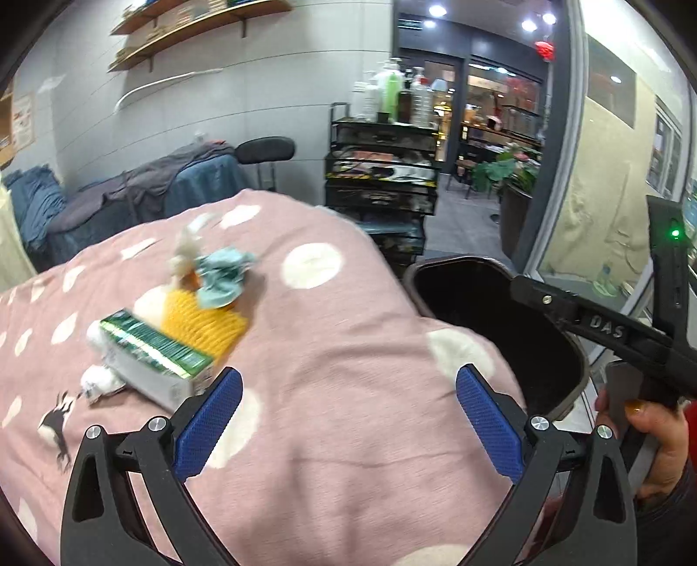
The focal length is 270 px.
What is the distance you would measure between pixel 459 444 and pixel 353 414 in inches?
2.83

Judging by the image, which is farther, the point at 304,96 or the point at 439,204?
the point at 439,204

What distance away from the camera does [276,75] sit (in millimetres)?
951

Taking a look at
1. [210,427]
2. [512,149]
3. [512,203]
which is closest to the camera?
[210,427]

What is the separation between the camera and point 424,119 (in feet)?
2.313

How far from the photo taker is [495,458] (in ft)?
0.217

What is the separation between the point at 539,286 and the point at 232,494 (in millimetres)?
229

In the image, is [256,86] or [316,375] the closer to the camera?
[316,375]

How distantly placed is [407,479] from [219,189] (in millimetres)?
1190

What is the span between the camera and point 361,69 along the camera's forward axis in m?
0.919

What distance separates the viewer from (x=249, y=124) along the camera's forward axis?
1.120 meters

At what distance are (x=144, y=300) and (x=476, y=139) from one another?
4434 mm

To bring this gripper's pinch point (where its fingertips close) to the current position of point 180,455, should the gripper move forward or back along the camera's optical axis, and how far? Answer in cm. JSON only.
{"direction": "back", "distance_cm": 7.5}

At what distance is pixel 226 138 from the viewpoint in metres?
1.167

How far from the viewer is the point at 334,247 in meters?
0.306

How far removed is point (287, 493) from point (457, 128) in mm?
4526

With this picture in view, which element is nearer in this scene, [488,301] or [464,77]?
[488,301]

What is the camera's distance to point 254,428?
0.486 feet

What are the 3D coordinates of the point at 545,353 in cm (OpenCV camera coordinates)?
(30.7, 9.5, 33.0)

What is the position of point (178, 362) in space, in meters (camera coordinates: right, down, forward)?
(-0.127, 0.052, 0.165)

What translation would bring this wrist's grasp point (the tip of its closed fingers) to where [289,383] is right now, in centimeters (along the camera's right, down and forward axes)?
(-4.1, 2.8, 4.3)

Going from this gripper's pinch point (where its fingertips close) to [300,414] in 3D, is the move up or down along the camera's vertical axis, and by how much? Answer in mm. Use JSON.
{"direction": "down", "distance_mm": 43}

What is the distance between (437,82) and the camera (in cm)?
304.2

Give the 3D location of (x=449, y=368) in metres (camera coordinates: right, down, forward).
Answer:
(0.076, 0.057, 0.188)

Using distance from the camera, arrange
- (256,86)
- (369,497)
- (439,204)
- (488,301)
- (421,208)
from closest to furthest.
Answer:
(369,497), (488,301), (421,208), (256,86), (439,204)

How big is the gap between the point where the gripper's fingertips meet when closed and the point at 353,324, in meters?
0.080

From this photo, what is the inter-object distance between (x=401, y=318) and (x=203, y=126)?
1555 millimetres
